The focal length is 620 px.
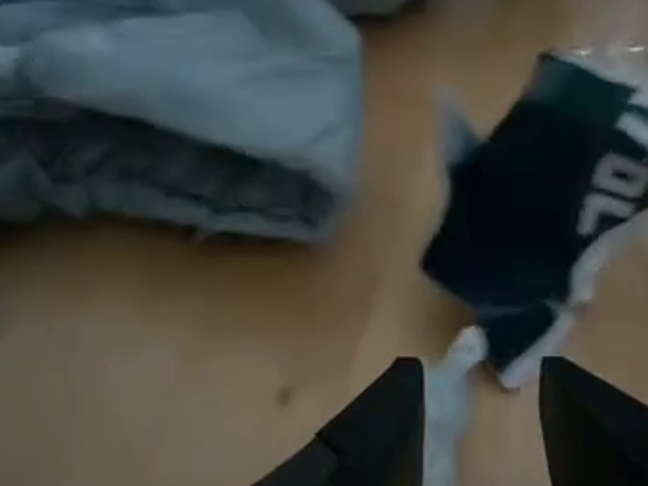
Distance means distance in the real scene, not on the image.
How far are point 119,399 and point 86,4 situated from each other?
15.5cm

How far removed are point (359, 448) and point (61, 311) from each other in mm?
154

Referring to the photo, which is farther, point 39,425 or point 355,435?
point 39,425

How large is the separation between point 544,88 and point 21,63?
0.143 m

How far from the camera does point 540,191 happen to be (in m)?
0.166

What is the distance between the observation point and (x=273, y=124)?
6.92 inches

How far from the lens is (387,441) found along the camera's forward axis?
0.071 meters

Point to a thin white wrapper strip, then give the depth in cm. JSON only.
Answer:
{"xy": [445, 473], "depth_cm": 13.3}

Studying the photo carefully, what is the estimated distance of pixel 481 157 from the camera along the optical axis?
0.559 ft

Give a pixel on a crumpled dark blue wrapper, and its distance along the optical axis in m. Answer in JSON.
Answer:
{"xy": [561, 197], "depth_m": 0.165}

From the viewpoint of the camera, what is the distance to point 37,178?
211 mm

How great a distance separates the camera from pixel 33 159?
208 millimetres

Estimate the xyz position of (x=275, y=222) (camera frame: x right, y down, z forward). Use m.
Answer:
(-0.014, -0.006, 0.198)

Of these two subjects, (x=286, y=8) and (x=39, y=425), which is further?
(x=286, y=8)

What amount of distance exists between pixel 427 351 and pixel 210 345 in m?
0.062

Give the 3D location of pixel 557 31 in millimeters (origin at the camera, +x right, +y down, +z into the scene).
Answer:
(115, -105, 294)

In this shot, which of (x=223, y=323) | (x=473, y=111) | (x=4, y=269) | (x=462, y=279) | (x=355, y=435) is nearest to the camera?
(x=355, y=435)

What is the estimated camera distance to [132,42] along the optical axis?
0.194 m

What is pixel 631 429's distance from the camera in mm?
70
